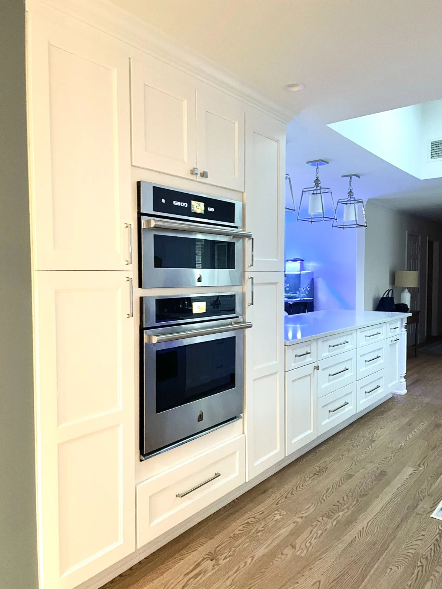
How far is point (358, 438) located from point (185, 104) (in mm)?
2860

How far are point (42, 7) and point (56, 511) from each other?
5.84 ft

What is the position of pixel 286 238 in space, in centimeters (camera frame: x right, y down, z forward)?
(112, -94, 754)

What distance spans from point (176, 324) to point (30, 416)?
30.2 inches

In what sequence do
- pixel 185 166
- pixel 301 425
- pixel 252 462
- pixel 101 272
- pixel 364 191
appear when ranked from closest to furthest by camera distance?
pixel 101 272, pixel 185 166, pixel 252 462, pixel 301 425, pixel 364 191

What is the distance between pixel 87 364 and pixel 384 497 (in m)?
2.01

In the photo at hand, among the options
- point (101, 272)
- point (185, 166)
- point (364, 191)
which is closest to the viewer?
point (101, 272)

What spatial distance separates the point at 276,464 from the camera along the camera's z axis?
2961mm

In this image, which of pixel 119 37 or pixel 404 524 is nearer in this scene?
pixel 119 37

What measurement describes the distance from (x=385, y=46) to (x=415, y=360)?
5.65 meters

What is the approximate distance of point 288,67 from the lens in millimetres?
2209

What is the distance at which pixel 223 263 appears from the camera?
7.75 feet

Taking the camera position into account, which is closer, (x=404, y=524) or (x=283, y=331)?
(x=404, y=524)

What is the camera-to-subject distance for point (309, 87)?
2436 mm

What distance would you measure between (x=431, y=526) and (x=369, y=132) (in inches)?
114

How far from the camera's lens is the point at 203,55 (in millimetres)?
2088

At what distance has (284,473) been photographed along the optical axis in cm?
297

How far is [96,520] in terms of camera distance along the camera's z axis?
1778mm

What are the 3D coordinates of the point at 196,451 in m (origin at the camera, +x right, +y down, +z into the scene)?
(-0.13, 0.80, 2.26)

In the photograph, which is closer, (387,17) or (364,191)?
(387,17)

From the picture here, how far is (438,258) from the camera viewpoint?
976 cm

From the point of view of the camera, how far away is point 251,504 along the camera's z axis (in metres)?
2.57

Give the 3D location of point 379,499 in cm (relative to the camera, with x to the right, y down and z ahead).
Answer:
(94, 122, 264)
